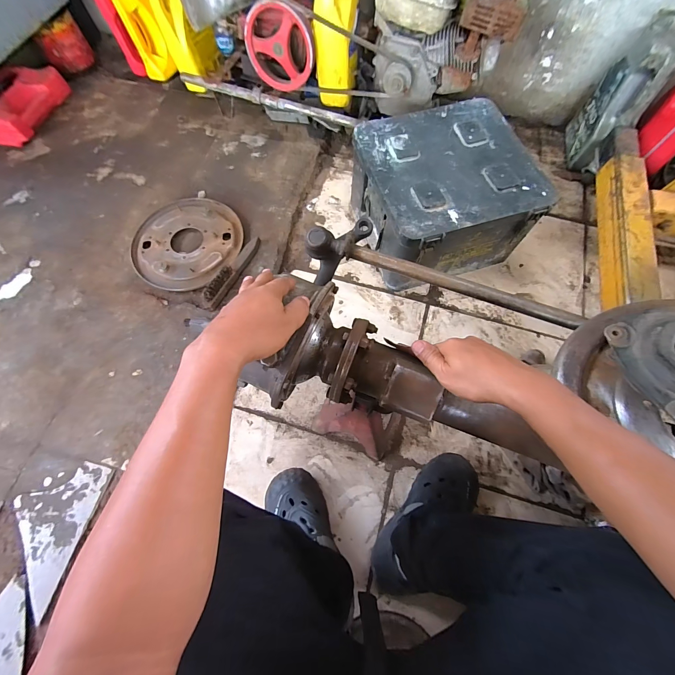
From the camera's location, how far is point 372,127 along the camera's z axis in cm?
72.0

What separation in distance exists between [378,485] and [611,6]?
1262 mm

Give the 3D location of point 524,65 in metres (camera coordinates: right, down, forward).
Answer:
(0.551, -0.800, 0.890)

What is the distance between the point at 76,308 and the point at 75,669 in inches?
32.49

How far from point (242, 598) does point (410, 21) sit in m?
1.10

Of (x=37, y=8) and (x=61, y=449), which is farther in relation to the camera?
(x=37, y=8)

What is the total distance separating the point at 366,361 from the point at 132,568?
0.958 feet

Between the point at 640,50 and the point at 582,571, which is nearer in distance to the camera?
the point at 582,571

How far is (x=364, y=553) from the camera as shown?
59.3 centimetres

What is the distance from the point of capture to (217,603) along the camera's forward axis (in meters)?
0.27

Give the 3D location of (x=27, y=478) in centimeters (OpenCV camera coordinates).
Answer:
(-63.6, 28.8, 62.1)

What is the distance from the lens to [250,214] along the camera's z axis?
2.871ft

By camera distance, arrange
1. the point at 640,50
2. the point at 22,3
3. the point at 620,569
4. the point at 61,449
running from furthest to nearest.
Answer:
1. the point at 22,3
2. the point at 640,50
3. the point at 61,449
4. the point at 620,569

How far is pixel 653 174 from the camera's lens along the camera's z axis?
825 mm

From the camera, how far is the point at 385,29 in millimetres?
740

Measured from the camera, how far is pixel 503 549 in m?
0.36

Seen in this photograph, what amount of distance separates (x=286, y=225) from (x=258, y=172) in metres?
0.22

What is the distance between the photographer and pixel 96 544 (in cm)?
19.7

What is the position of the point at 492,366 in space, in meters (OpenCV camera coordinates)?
(0.153, 0.029, 0.300)

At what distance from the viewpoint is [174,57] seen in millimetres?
936

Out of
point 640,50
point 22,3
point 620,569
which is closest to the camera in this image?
point 620,569

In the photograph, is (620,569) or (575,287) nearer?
(620,569)

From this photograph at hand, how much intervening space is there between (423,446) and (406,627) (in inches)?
12.21
